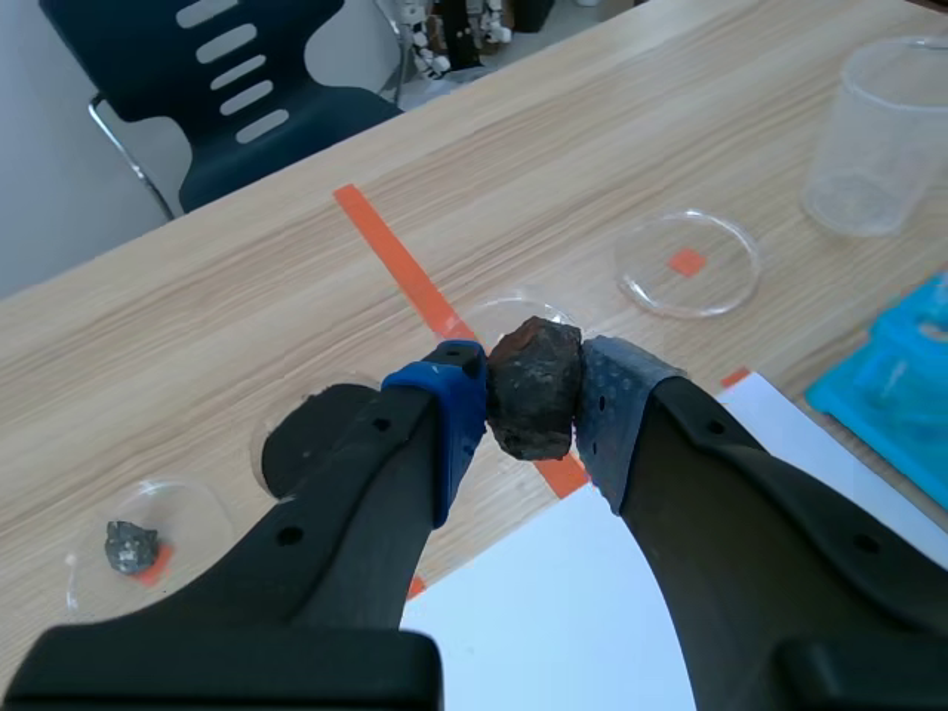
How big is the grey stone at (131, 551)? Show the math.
Physical size ≈ 2.7 cm
Opposite edges: (128, 575), (135, 524)
Size in the image = √((135 − 128)² + (575 − 524)²) = 51 px
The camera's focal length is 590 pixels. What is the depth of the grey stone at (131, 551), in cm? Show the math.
Depth = focal length × physical size / size in the image = 590 × 2.7 / 51 = 31.2 cm
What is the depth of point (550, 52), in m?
0.562
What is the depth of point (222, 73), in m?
0.987
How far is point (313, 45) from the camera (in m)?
1.326
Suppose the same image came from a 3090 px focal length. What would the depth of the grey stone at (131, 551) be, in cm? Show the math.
Depth = focal length × physical size / size in the image = 3090 × 2.7 / 51 = 163.6 cm
